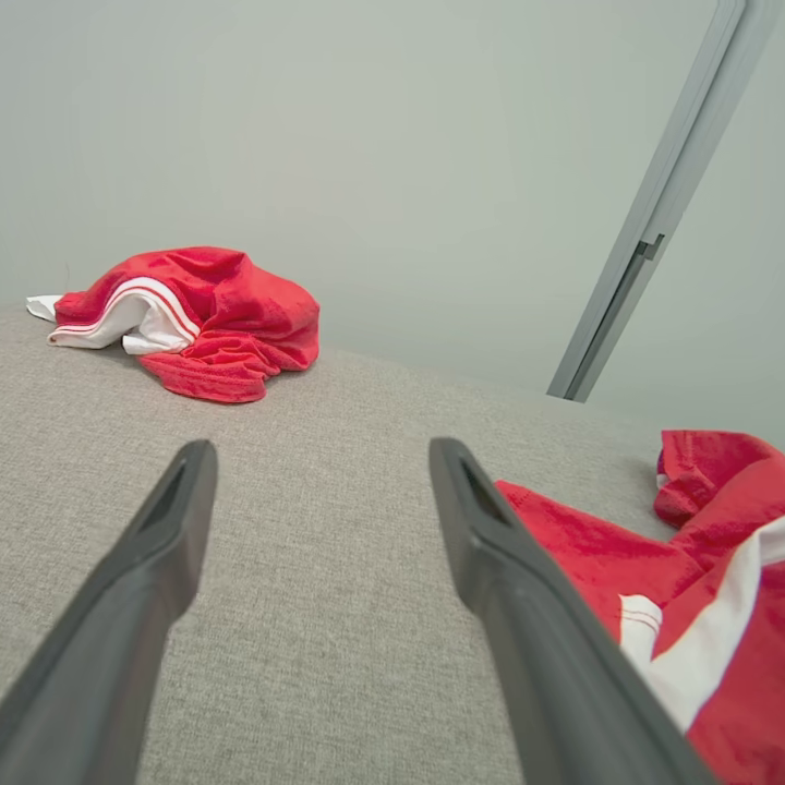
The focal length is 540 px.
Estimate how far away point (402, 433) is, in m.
0.374
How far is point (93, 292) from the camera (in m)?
0.400
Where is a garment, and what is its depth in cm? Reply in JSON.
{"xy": [212, 319], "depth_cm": 38.4}
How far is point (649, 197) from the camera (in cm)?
68.7
